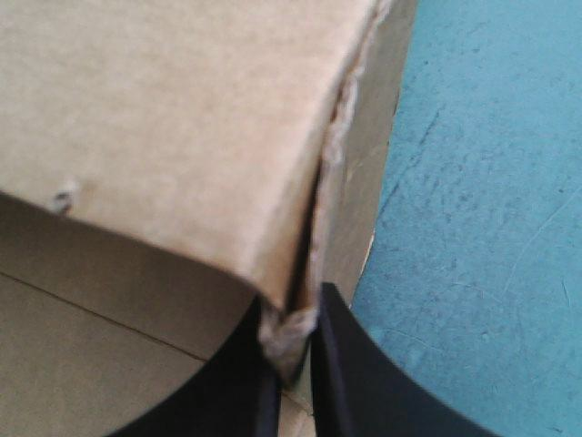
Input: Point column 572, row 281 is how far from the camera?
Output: 234mm
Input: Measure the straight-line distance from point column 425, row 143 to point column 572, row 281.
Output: 107mm
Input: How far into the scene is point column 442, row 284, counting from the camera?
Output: 242mm
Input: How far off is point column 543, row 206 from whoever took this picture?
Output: 250mm
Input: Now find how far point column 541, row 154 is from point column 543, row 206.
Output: 32mm
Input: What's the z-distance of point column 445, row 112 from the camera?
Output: 279mm
